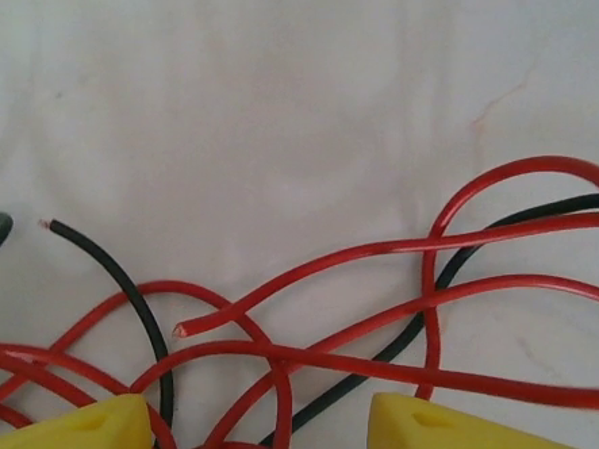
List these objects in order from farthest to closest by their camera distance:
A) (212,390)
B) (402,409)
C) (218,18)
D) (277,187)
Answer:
(218,18) → (277,187) → (212,390) → (402,409)

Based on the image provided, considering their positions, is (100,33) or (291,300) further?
(100,33)

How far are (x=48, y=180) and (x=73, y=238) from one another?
22 millimetres

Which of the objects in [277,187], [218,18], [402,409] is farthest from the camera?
[218,18]

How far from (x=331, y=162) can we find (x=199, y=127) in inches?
1.60

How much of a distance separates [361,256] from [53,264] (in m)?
0.08

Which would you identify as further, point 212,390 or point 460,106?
point 460,106

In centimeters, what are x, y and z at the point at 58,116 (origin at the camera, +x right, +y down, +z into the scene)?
(-7.4, -3.3, 15.7)

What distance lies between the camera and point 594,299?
14.2 centimetres

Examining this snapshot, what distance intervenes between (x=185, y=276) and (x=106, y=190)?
36mm

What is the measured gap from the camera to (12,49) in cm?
16.5

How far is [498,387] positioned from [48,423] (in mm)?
87

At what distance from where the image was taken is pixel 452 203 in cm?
14.6

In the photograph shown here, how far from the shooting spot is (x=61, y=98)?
159mm

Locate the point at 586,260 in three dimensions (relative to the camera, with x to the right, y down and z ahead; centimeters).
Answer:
(7.5, 0.9, 14.7)

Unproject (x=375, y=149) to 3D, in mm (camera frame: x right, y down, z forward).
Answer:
(22, -22, 156)

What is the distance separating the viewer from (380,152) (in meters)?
0.16

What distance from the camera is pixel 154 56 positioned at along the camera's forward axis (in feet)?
0.54

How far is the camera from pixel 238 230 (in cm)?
14.6

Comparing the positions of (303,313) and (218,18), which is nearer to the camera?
(303,313)

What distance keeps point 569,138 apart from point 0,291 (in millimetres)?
166

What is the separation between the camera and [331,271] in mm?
143

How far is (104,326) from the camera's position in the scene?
0.14 metres
